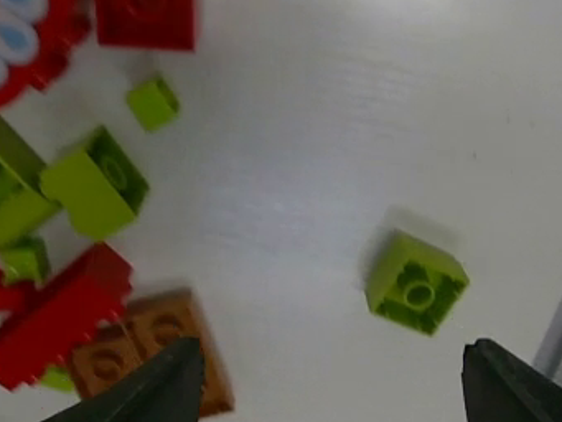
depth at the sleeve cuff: not in this picture
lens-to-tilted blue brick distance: not visible
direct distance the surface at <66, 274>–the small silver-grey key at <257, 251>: small silver-grey key not visible
